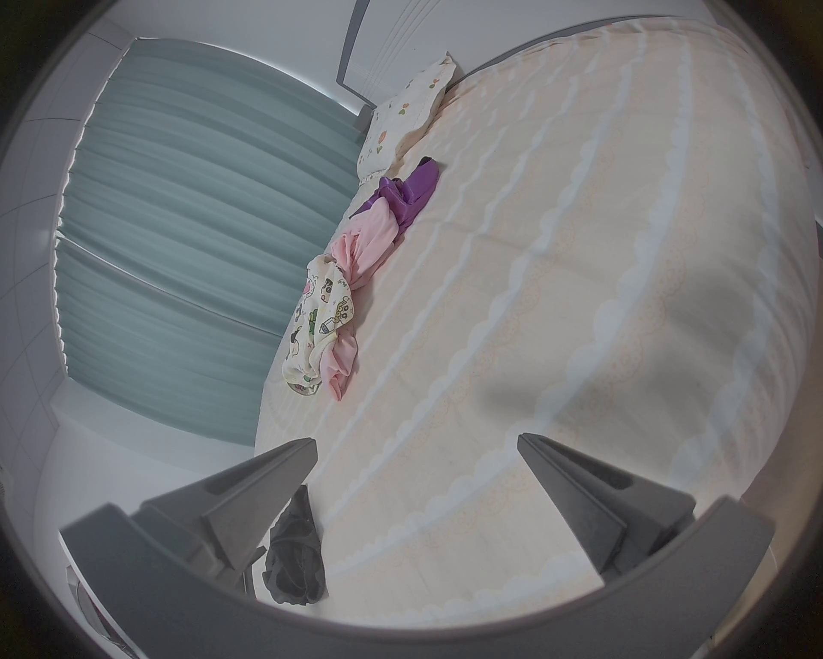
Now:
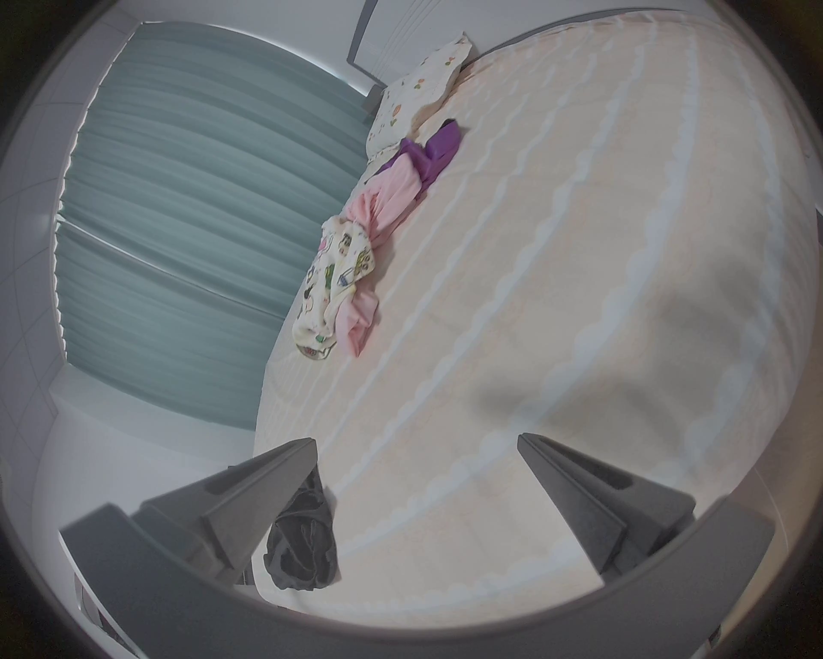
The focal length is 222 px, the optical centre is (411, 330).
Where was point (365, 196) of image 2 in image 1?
[346, 239]
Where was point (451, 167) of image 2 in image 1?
[427, 211]
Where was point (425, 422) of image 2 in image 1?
[390, 476]
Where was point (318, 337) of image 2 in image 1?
[305, 377]
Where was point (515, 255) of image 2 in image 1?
[470, 331]
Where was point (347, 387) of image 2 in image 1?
[331, 427]
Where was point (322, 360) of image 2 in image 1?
[311, 395]
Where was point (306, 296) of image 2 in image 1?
[293, 340]
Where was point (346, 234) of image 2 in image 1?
[328, 280]
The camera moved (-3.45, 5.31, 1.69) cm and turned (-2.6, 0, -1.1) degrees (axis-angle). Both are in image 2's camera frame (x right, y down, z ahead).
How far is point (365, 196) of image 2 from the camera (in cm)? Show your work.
In image 1: (346, 239)
Lens distortion: too large to triangulate
Depth ≈ 35.5 cm
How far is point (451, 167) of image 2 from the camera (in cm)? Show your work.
In image 1: (427, 211)
Lens distortion: too large to triangulate
Depth ≈ 29.8 cm
